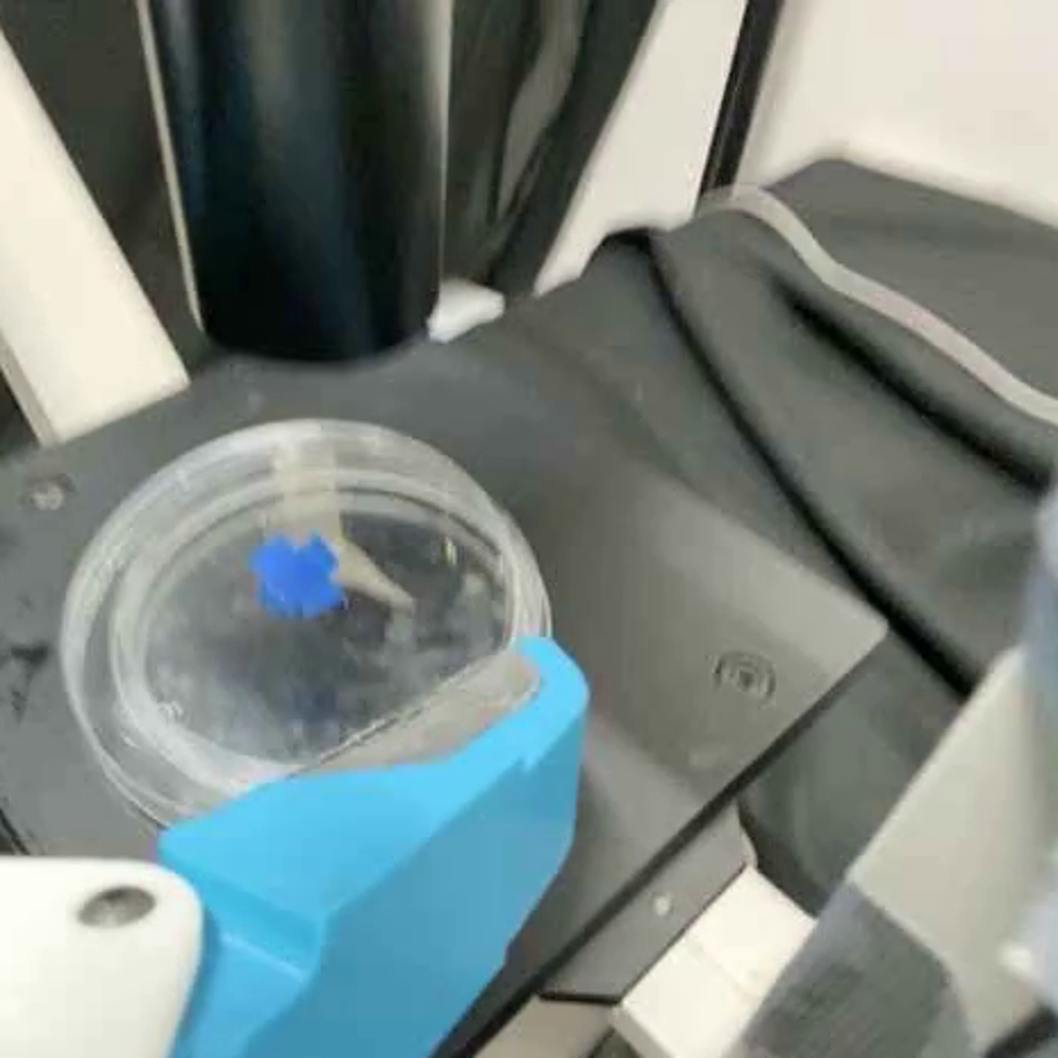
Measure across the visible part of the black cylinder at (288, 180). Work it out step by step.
True span ≈ 4.4 cm
Edge pixels: (176, 180), (442, 180)
Apparent span = 442 - 176 = 266 px
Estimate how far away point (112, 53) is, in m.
0.870
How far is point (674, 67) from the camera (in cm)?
102.0
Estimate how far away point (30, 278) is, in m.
0.290
